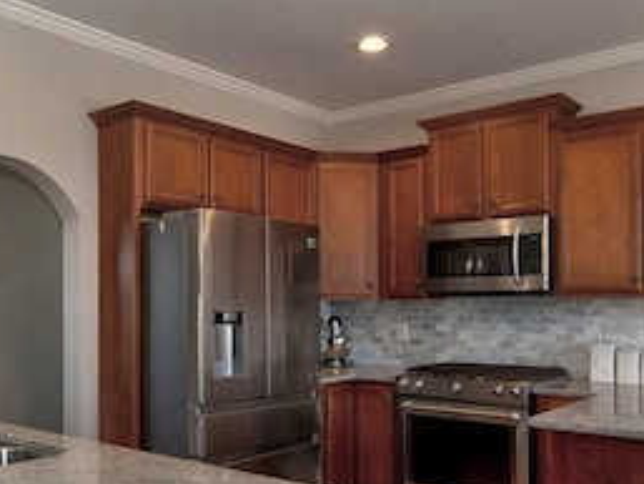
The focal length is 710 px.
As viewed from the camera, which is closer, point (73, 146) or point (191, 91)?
point (73, 146)

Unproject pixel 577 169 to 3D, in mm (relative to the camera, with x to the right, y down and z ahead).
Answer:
(1258, -340, 3759)

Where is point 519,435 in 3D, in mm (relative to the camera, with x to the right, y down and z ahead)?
(948, 952, 3485)

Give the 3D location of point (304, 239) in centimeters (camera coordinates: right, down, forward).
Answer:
(-11, 0, 396)

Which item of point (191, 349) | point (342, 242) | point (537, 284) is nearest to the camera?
point (191, 349)

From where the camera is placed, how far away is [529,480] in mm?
3467

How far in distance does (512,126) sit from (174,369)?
2173 millimetres

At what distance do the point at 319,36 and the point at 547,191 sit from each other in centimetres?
140

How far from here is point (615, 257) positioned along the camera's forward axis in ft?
11.9

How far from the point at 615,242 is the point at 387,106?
1.86 meters

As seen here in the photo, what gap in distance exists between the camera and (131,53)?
3708mm

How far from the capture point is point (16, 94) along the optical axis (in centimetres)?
314

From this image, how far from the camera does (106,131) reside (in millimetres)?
3446

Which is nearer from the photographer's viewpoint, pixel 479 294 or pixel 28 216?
pixel 479 294

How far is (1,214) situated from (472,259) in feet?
10.2

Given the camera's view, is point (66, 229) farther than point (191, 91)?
No

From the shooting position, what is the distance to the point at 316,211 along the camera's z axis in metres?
4.44

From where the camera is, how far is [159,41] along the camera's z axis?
3.68 meters

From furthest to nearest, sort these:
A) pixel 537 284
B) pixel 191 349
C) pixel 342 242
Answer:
pixel 342 242, pixel 537 284, pixel 191 349

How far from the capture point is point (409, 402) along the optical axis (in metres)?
3.88

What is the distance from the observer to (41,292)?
4.73 m

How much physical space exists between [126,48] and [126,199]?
86 centimetres

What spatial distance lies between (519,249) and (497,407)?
0.83 m
